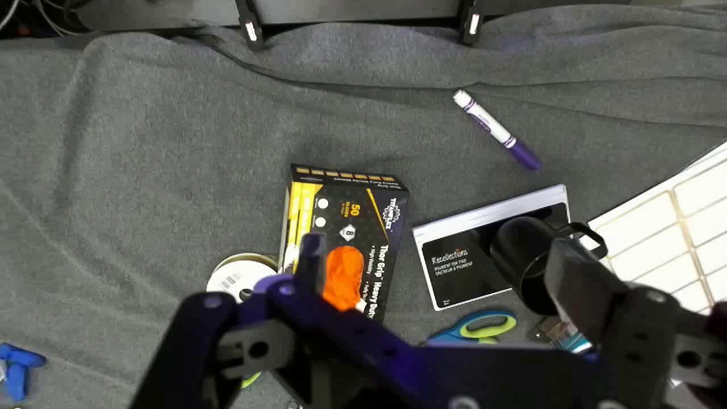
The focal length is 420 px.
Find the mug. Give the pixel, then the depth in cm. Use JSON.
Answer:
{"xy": [518, 250], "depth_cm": 45.4}

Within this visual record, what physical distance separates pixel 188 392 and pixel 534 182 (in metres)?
0.51

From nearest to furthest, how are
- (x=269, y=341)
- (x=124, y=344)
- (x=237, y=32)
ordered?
1. (x=269, y=341)
2. (x=237, y=32)
3. (x=124, y=344)

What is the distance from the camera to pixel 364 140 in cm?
49.8

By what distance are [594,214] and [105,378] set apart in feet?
2.33

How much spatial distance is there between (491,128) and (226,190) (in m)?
0.33

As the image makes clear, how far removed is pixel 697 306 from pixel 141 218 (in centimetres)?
76.3

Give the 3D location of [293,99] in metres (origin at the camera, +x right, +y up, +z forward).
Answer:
(-0.079, 0.123, 0.477)

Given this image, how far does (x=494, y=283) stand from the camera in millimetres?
557

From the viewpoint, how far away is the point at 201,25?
0.46 metres

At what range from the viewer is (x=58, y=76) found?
47.0 cm

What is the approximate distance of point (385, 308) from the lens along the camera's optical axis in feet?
1.74

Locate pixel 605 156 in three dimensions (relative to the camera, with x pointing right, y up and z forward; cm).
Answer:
(30.1, 6.2, 51.7)

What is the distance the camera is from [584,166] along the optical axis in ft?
1.71

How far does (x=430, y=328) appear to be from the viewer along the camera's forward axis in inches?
23.29

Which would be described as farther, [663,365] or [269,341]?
[269,341]

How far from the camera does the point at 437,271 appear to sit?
54.9cm

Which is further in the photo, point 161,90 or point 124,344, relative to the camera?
point 124,344
